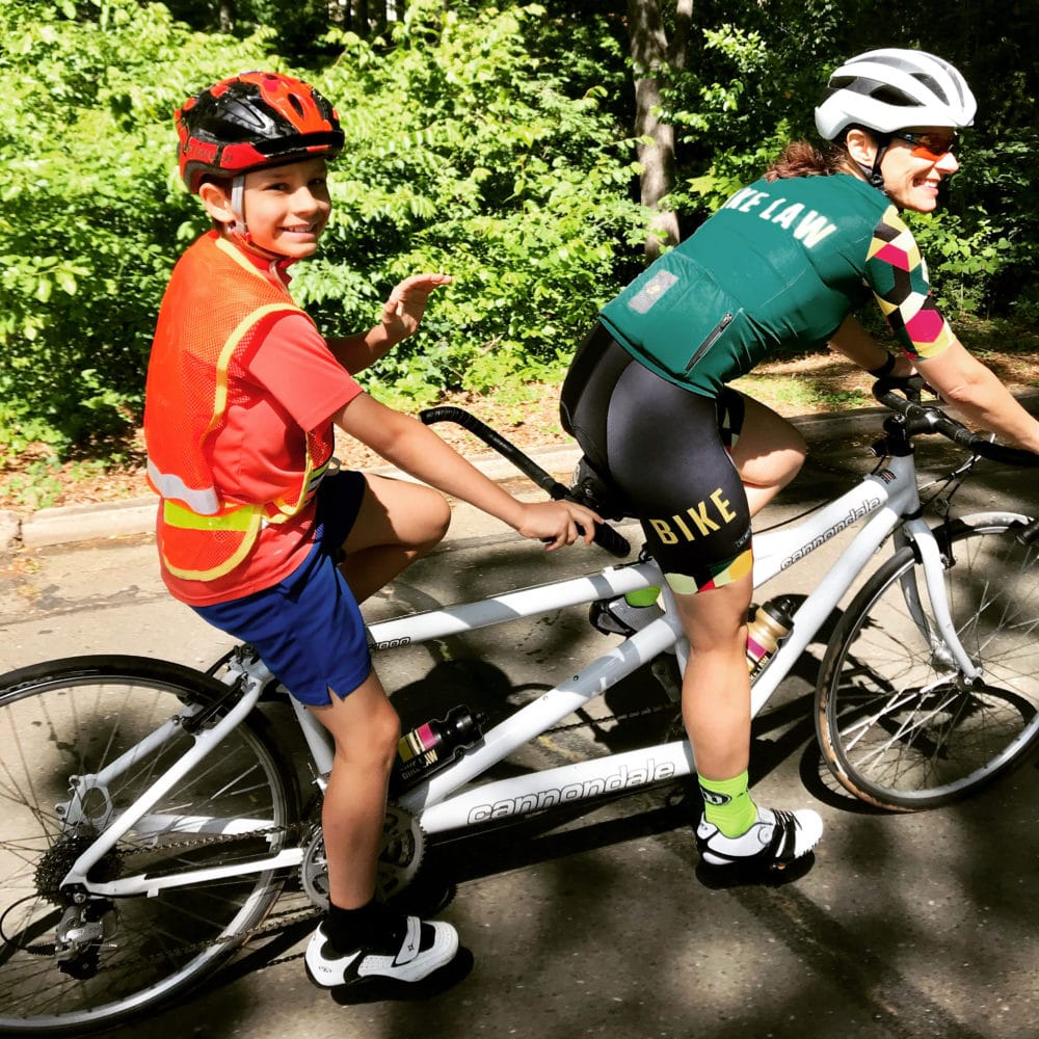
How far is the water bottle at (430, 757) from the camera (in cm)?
251.2
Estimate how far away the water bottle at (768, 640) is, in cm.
285.0
